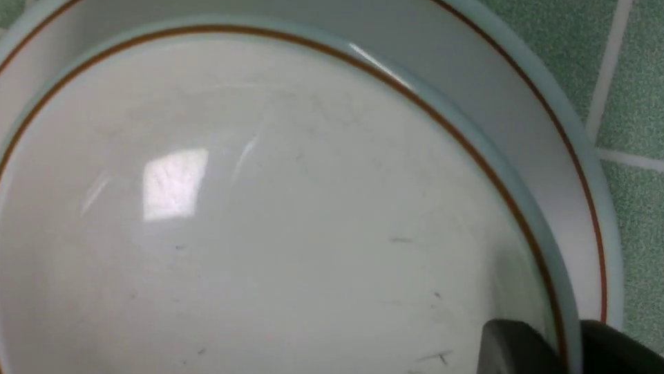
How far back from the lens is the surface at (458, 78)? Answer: Roughly 15.4 centimeters from the viewpoint.
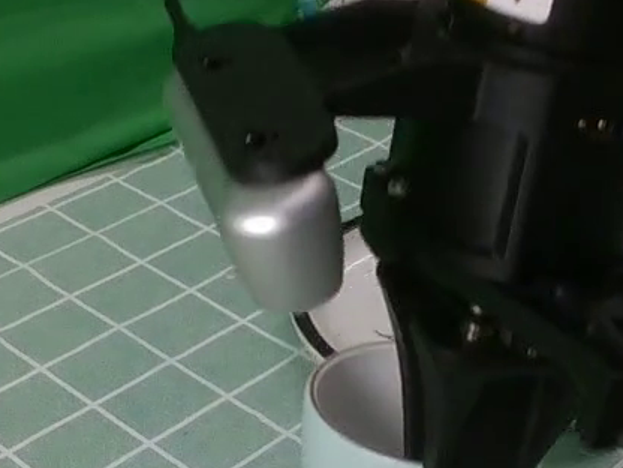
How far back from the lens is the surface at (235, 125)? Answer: Roughly 30.5 centimeters from the viewpoint.
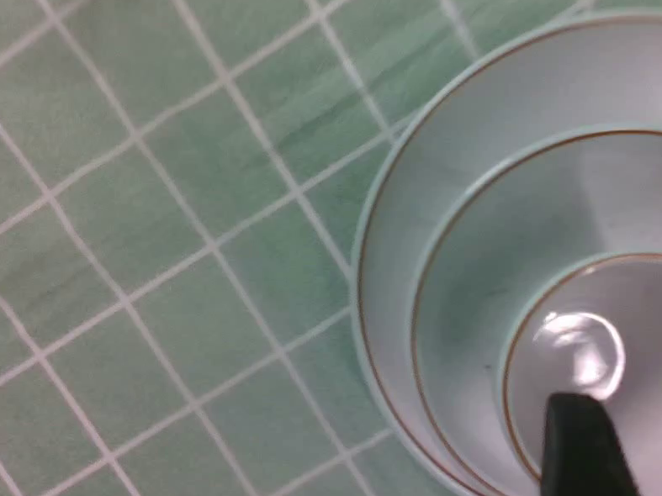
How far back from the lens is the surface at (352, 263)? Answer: Roughly 26.9 centimeters from the viewpoint.
